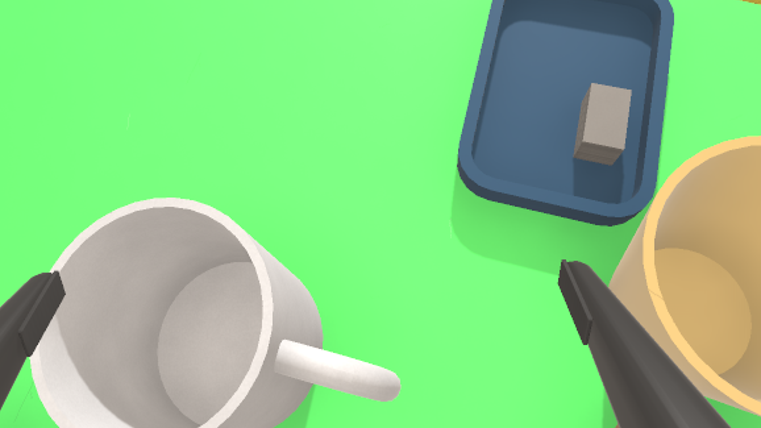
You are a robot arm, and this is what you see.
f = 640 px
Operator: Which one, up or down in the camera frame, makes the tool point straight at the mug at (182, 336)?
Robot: down
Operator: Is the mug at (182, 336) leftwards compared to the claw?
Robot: yes
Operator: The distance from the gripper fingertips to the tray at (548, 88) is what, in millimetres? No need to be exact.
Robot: 207 mm
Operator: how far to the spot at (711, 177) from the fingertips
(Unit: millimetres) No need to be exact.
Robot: 149 mm
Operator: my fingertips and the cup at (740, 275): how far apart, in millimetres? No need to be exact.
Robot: 209 mm
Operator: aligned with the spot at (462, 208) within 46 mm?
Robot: no
